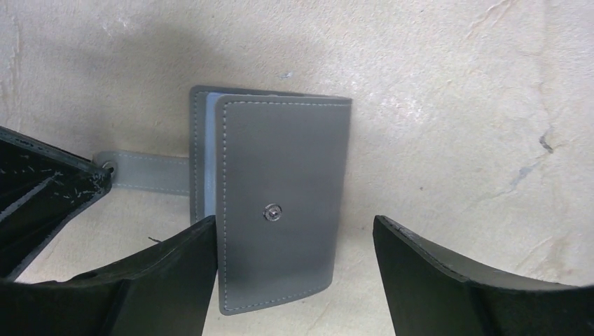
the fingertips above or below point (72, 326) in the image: above
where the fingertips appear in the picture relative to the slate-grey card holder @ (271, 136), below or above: below
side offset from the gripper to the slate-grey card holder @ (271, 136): left: 0.5 in
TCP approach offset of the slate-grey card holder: 0.8 in
